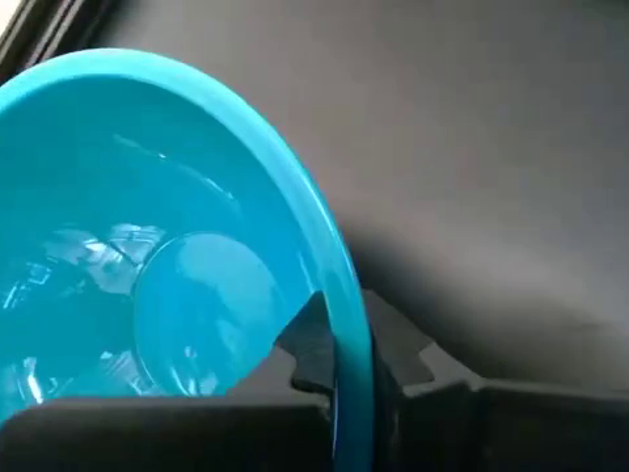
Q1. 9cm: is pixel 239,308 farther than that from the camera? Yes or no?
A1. yes

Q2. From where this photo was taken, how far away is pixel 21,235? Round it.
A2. That's 15cm.

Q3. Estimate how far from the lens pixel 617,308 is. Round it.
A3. The depth is 14cm.

